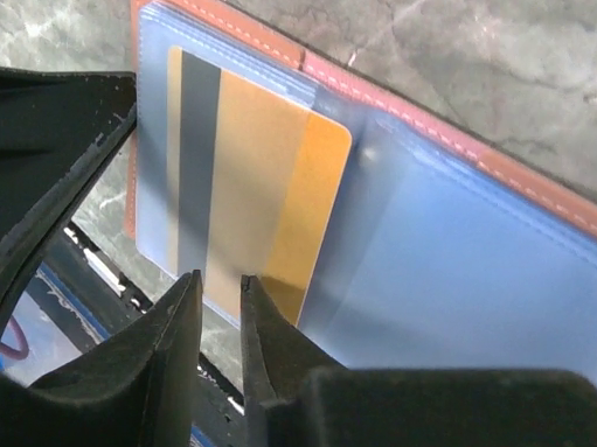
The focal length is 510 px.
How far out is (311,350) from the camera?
8.9 centimetres

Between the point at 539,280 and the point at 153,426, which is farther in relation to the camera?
the point at 539,280

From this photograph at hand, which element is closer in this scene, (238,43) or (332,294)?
(238,43)

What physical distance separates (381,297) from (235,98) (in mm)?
62

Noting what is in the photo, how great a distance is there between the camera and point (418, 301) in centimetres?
12.6

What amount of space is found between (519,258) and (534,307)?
0.037 feet

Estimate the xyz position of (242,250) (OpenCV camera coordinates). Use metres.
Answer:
(-0.017, 0.008, 0.151)

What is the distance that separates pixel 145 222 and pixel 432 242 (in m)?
0.10

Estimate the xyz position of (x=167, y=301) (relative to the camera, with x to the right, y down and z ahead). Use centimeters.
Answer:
(-3.0, 1.8, 11.5)

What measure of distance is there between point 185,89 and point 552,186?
0.09 metres

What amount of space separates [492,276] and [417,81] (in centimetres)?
4.4

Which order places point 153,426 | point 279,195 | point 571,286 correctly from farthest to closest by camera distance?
point 279,195 → point 571,286 → point 153,426

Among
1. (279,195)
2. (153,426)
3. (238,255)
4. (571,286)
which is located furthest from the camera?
(238,255)

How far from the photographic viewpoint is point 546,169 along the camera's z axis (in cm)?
9.9

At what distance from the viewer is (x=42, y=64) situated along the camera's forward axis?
0.618ft

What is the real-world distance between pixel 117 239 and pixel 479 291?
16.3 cm

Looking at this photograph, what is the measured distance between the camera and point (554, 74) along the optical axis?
0.296ft

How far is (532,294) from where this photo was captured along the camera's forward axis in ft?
0.36

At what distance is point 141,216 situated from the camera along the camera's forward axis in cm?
17.4

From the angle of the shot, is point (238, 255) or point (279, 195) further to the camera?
point (238, 255)

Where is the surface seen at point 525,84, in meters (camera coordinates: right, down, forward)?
(0.039, -0.024, 0.094)

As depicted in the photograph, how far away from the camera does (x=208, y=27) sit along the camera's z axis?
0.12 metres

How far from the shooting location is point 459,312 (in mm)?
121
